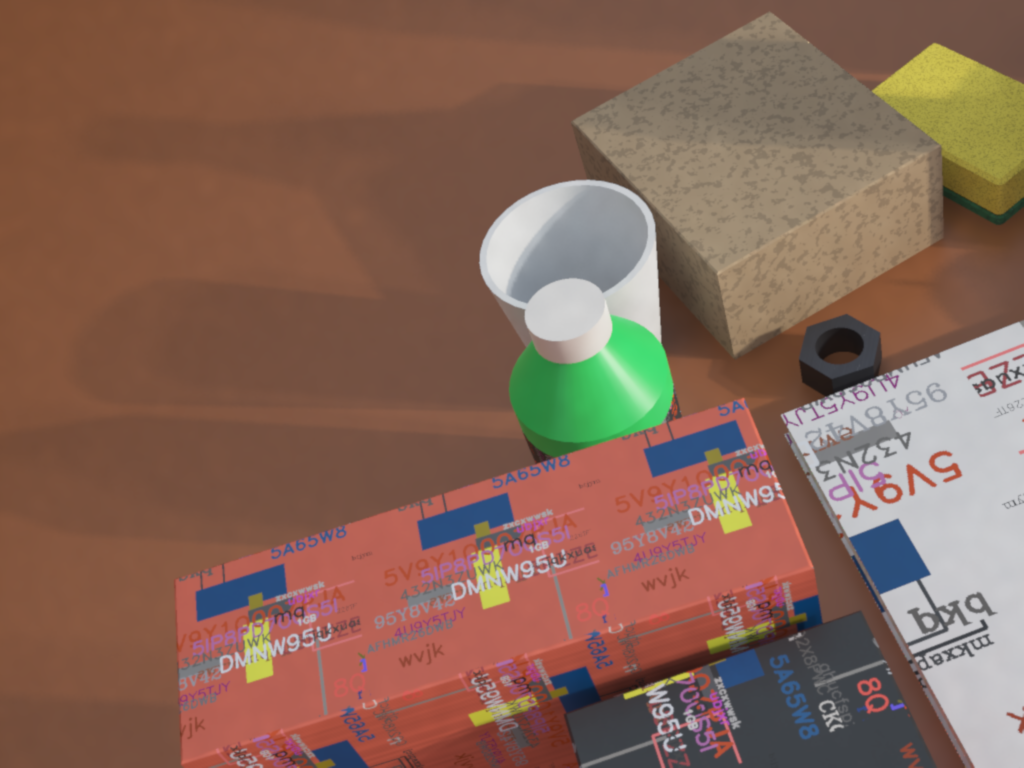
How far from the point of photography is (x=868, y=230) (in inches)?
24.60

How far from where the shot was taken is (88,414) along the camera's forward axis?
28.59 inches

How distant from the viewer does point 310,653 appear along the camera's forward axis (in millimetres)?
346

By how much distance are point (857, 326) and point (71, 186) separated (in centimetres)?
49.4

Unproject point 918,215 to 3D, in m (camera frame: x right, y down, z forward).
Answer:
(0.185, -0.077, 0.635)

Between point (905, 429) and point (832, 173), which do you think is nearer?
point (905, 429)

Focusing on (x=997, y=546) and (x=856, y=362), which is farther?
(x=856, y=362)

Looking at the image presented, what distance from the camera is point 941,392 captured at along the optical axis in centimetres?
58.4

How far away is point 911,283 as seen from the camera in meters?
0.643

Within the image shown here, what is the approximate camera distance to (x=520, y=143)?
77.4 cm

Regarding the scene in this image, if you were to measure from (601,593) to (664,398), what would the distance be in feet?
0.659

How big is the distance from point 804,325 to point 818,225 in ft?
0.183

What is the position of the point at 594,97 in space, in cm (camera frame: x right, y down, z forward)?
(4.6, -16.0, 78.2)

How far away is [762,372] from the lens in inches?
24.92

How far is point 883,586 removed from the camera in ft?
1.757

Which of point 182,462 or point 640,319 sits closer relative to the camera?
point 640,319

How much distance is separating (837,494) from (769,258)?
10.9 centimetres

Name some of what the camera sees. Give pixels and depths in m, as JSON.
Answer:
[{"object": "nut", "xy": [836, 341], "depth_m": 0.624}]
